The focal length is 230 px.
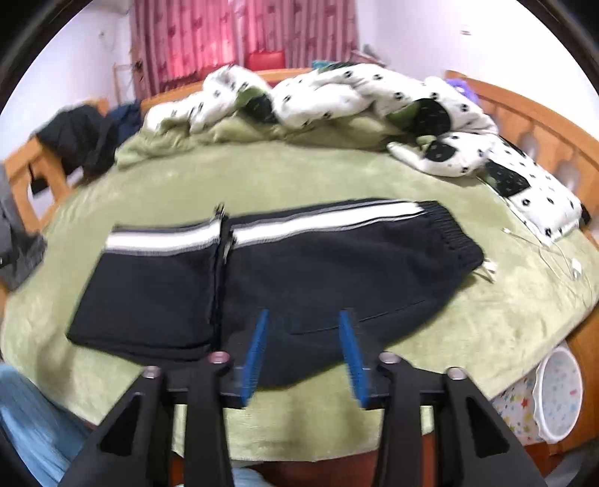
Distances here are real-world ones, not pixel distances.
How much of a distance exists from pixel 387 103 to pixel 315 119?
0.223 m

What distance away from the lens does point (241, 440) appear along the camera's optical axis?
168mm

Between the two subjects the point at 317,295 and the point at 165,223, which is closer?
the point at 317,295

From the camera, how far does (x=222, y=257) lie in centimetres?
31.2

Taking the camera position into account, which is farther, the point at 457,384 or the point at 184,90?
the point at 184,90

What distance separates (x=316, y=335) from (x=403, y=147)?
2.004 feet

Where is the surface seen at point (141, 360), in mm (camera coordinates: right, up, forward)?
(-199, -129, 209)

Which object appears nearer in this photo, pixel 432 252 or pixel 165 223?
pixel 432 252

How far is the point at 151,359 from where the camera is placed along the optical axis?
0.211 metres

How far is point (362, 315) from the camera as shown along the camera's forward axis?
247mm

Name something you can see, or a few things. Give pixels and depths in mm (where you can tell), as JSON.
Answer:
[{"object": "patterned bin", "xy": [562, 393]}, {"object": "elastic waistband", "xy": [449, 232], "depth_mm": 289}, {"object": "white spotted quilt", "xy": [337, 94], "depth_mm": 543}, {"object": "pants", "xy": [300, 270], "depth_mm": 302}]

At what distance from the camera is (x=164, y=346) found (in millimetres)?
222

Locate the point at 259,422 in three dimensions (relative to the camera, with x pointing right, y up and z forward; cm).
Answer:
(-4.4, -16.6, 18.2)

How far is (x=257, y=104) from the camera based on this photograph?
63.9cm

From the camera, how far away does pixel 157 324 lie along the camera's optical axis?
0.239m

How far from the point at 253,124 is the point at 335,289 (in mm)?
683

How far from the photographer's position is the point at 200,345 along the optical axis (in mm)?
229

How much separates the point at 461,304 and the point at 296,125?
25.49 inches
